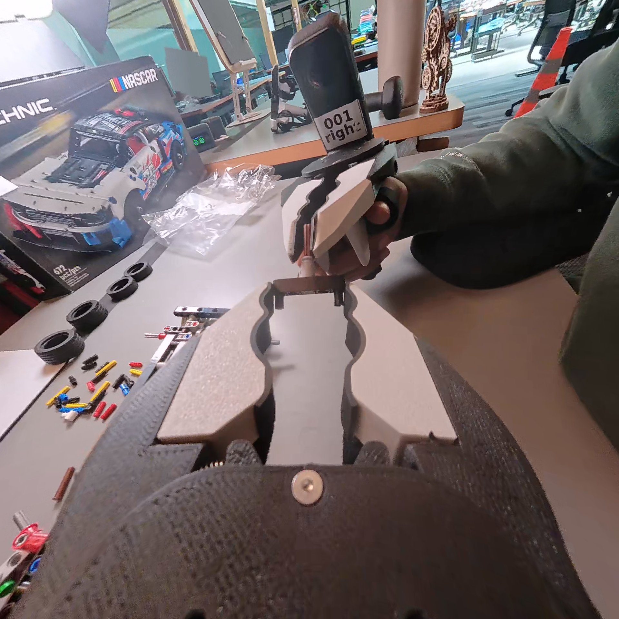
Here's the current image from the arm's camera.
the depth at the point at (x=465, y=132)? -> 251.6 centimeters.
whats closer to the camera the point at (x=7, y=311) or the point at (x=57, y=249) -> The point at (x=57, y=249).
Which is the more faraway one, the point at (x=604, y=152) or the point at (x=565, y=19)? -> The point at (x=565, y=19).
Between the point at (x=45, y=518) and the point at (x=6, y=379), what's closest to the camera? -> The point at (x=45, y=518).
